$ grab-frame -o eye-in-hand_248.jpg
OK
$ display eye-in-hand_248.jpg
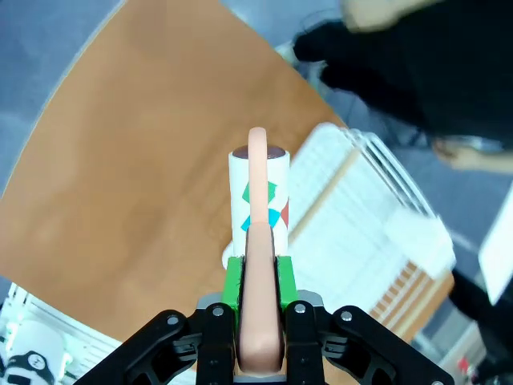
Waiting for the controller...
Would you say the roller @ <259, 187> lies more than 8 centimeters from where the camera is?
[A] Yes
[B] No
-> A
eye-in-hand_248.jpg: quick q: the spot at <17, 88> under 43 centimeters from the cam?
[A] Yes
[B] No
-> B
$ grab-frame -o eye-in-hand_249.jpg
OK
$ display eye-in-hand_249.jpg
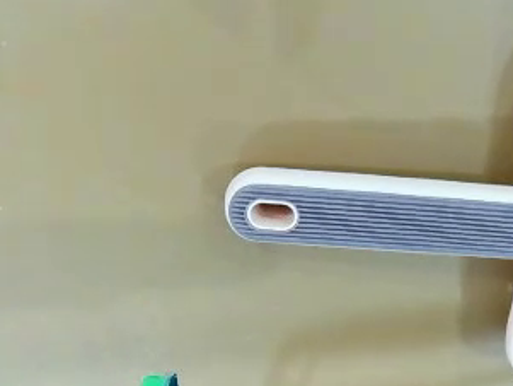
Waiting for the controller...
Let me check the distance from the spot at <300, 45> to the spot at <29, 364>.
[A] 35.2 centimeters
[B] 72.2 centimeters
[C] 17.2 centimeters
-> C
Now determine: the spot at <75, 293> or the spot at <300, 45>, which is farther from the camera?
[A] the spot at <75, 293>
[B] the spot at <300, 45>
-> A
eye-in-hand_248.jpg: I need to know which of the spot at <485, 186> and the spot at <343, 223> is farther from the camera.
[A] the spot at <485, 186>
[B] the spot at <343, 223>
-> A
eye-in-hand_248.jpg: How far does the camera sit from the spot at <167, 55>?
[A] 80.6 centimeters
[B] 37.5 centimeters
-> B
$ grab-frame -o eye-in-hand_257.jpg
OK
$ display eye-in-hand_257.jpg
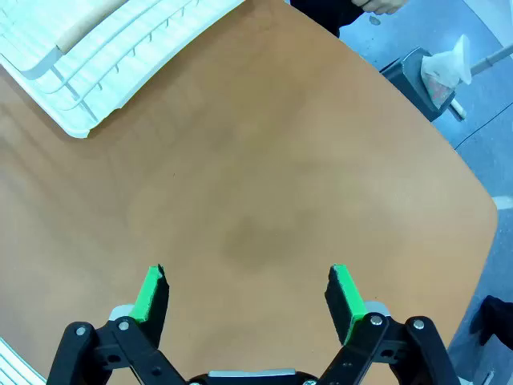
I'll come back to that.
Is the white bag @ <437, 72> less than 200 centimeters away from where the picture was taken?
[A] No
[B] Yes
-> B
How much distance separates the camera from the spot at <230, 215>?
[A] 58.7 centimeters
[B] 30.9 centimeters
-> B
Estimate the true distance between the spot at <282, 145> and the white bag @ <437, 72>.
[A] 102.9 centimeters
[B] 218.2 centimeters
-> A
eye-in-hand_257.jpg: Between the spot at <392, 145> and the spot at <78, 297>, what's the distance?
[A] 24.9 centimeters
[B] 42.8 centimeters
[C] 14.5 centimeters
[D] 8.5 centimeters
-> B
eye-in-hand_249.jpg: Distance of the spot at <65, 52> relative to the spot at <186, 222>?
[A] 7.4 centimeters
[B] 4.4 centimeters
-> A
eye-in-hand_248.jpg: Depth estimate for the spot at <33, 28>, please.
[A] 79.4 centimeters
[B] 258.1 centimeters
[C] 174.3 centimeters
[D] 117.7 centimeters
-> A
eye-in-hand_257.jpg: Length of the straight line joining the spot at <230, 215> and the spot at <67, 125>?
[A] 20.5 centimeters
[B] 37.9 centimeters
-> A
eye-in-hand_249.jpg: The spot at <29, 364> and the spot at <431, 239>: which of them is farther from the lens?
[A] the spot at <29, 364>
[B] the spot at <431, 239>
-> A
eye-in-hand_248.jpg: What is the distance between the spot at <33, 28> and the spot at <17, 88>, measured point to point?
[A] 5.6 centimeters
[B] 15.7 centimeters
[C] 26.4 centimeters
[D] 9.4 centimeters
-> C
